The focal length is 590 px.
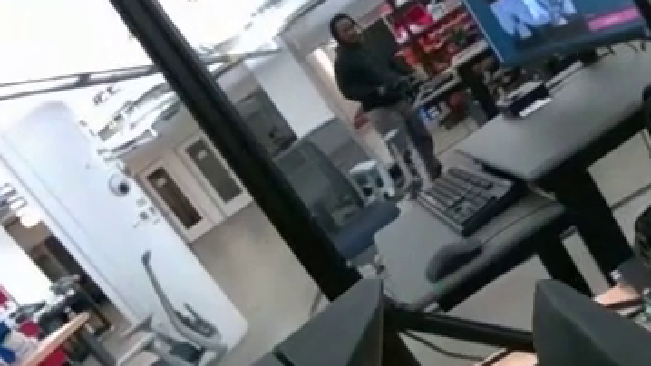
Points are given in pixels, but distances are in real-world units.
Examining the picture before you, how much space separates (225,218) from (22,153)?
1.659 meters

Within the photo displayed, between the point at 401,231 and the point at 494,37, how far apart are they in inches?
21.44

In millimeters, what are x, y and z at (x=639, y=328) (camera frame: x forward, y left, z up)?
(76, -43, -20)

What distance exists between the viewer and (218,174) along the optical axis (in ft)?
16.119

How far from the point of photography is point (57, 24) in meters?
3.862

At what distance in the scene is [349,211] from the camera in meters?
3.592

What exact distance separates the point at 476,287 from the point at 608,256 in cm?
26.6

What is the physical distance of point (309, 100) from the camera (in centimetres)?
506.9

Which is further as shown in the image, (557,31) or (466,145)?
(466,145)

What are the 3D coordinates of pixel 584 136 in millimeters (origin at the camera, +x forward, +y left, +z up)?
(1052, -486, 87)

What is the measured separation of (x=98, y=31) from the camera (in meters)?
3.999

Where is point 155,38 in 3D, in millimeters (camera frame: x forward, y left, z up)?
(641, 173, 149)

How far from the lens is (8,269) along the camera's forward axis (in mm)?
4813

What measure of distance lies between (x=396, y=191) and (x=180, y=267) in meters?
1.476

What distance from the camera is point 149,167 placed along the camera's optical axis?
488.5cm

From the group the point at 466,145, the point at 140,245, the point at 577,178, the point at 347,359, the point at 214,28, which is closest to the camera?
the point at 347,359

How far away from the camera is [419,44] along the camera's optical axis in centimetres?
476.5

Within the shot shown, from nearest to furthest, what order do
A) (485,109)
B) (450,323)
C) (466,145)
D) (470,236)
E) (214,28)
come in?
(450,323) < (470,236) < (466,145) < (485,109) < (214,28)

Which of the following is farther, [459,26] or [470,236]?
[459,26]

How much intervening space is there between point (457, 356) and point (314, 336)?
83.6cm

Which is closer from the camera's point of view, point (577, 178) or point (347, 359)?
point (347, 359)

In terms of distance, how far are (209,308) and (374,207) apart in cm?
127.1

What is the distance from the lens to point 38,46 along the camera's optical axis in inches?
151.89
